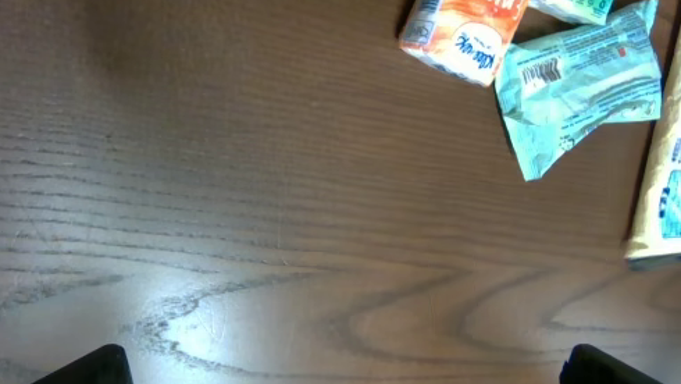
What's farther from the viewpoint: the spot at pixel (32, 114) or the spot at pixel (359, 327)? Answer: spot at pixel (359, 327)
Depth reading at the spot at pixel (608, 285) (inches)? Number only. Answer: 15.3
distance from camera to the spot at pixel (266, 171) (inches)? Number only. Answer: 9.5
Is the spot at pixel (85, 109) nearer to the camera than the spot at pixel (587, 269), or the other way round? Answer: spot at pixel (85, 109)
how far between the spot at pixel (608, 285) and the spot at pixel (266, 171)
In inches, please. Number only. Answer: 12.8
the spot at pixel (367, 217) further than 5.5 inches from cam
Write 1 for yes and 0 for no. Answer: 1
